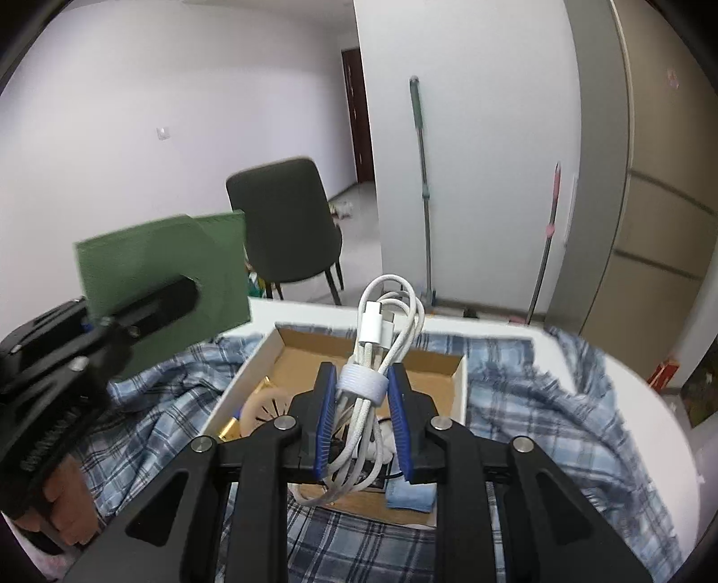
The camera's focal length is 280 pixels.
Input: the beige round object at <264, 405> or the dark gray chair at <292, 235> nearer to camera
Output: The beige round object is closest.
